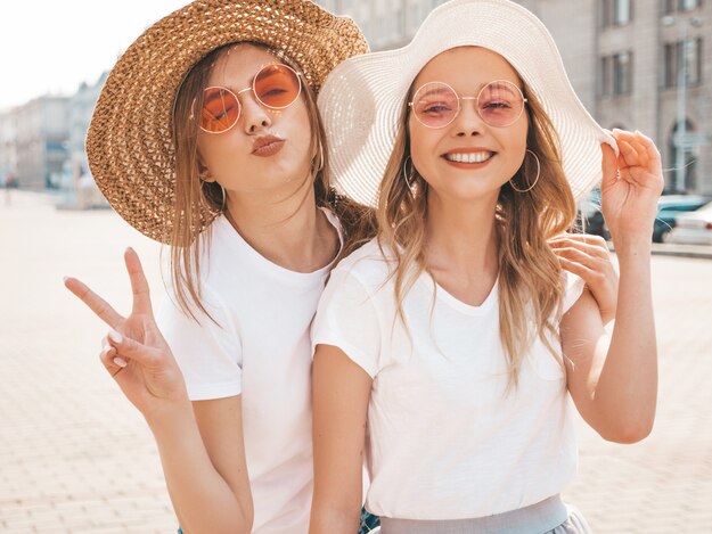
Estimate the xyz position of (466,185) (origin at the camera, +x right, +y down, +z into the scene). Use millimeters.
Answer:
(256, -190, 2250)

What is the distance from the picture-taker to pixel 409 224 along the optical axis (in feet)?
7.78

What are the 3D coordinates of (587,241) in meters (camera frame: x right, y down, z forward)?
(0.60, -0.07, 2.52)

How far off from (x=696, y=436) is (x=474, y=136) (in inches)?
221

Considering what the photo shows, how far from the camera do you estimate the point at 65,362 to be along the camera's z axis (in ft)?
33.1

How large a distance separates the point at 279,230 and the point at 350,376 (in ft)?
1.65

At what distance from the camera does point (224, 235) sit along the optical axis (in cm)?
240

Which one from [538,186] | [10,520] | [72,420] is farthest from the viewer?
[72,420]

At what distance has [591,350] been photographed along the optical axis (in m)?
2.27

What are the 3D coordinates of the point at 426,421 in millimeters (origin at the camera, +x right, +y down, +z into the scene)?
(154, 338, 2113)

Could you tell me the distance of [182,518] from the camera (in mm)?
2180

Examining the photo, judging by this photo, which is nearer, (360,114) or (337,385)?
(337,385)

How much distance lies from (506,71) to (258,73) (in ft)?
1.99

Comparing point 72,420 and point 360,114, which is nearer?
point 360,114

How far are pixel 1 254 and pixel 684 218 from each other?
56.2ft

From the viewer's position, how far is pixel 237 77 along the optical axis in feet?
7.88

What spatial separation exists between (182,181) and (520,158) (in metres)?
0.84

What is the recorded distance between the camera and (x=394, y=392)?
214 centimetres

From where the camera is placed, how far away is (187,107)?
2.45 meters

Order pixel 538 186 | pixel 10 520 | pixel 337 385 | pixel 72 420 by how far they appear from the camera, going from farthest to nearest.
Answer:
pixel 72 420 > pixel 10 520 > pixel 538 186 > pixel 337 385

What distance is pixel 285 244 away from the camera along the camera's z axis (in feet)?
8.08

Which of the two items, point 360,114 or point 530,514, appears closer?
point 530,514

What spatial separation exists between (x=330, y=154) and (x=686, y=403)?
20.8ft
